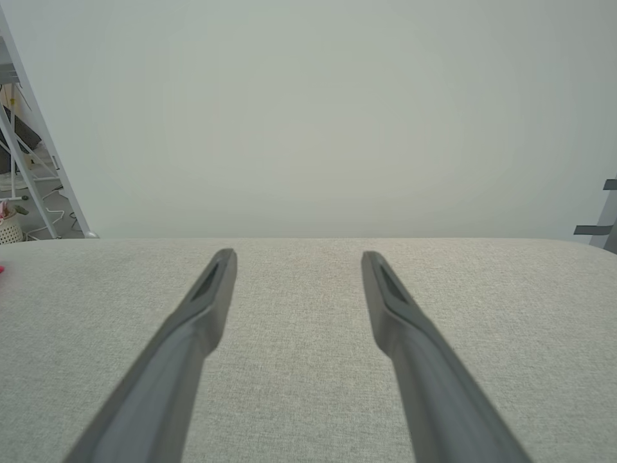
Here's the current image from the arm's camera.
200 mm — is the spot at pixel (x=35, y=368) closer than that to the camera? no
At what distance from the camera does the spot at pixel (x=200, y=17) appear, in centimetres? 53.6 cm
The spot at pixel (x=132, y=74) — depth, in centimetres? 60.2 cm
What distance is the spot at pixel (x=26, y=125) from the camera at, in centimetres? 203.5 cm
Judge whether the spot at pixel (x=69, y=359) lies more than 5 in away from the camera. yes
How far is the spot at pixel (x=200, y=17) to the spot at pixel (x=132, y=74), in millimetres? 185 mm
